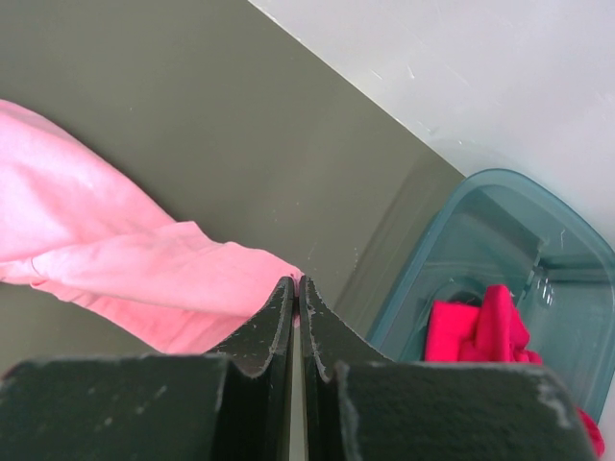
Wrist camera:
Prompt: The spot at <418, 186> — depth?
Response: Approximately 426 mm

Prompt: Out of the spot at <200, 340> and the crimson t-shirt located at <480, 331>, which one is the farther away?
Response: The crimson t-shirt located at <480, 331>

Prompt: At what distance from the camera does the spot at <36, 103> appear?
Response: Approximately 316 mm

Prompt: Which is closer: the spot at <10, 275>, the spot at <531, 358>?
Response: The spot at <10, 275>

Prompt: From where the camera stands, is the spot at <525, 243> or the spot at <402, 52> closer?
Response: The spot at <402, 52>

